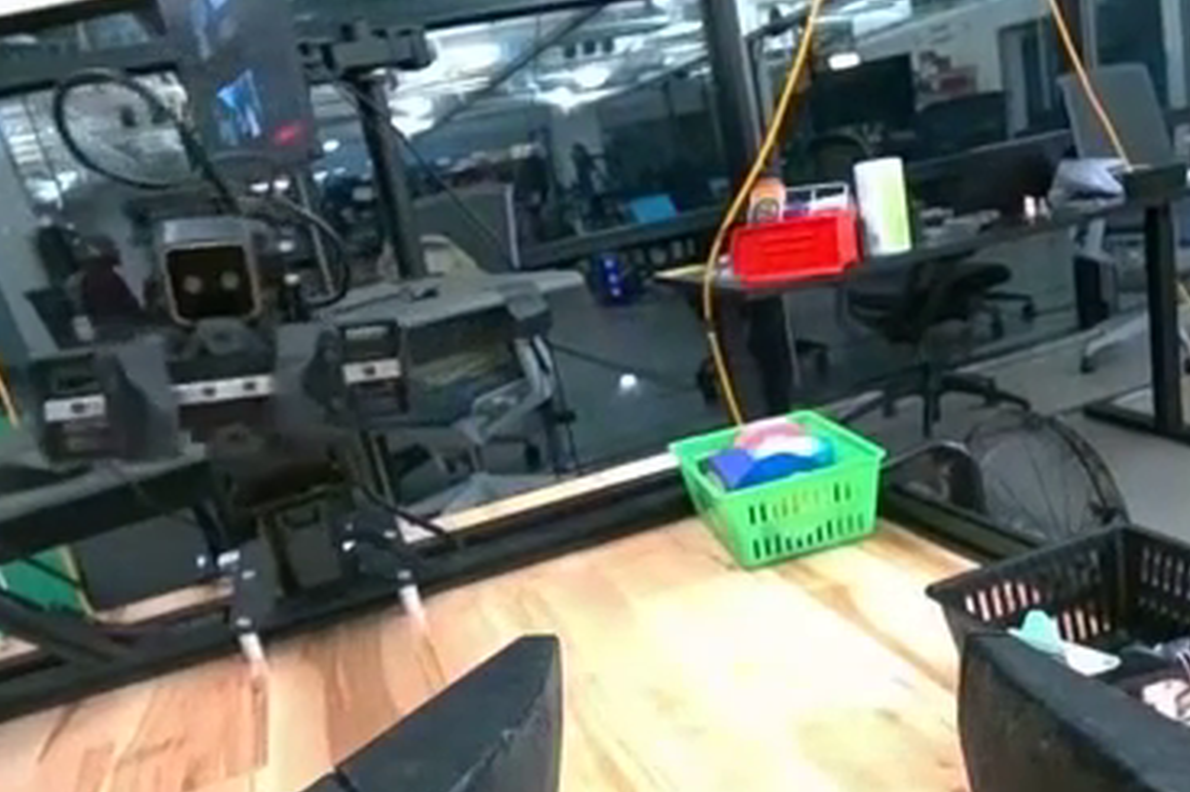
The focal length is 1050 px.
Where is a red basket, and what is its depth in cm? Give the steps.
Pixel: (780, 250)
Opposite edges: (731, 257), (856, 239)
Span in pixels = sqrt((856 - 731)^2 + (257 - 239)^2) = 126 px
Real span: about 32.0 cm
Depth = focal length * real span / span in pixels = 1050 * 32.0 / 126 = 266.7 cm
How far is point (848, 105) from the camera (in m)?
3.73
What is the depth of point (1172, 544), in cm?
46.8
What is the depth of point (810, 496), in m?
0.67
